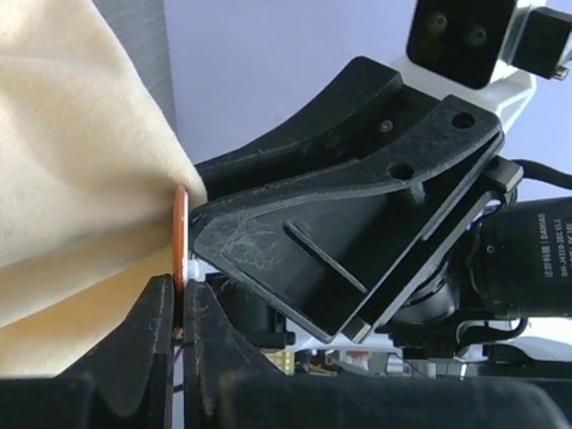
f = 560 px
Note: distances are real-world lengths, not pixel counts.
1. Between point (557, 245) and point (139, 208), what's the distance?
Best guess: 8 inches.
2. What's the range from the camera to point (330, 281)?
Close to 8 inches.
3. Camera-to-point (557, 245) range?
Estimated at 11 inches.
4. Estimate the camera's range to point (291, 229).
Roughly 7 inches.
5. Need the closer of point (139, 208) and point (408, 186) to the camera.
Should be point (139, 208).
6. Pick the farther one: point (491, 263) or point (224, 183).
Point (491, 263), by depth.
